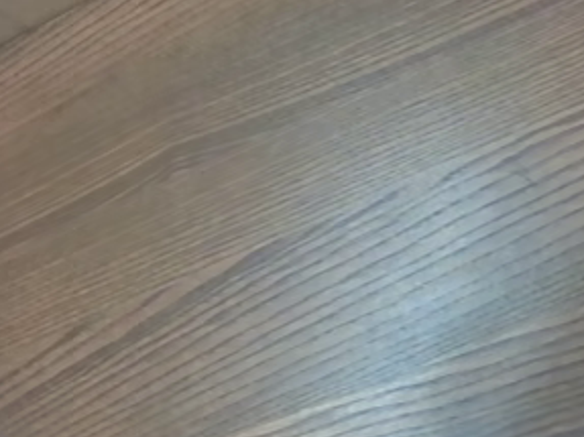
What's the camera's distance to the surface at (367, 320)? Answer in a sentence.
From the lens, the surface at (367, 320) is about 18.1 in away.
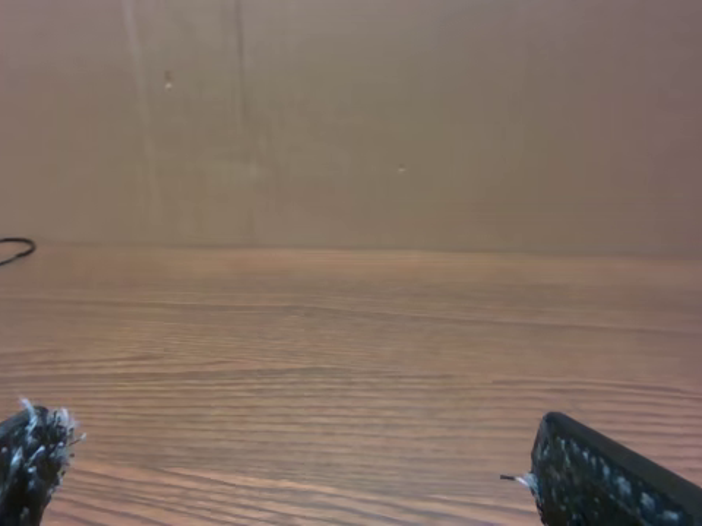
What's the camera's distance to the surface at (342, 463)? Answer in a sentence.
From the lens, the surface at (342, 463) is about 12.5 in away.
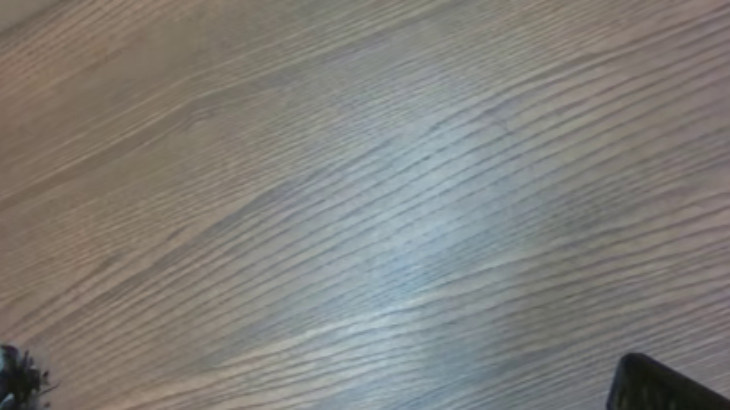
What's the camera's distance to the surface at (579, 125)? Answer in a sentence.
From the lens, the surface at (579, 125) is about 17.5 in away.
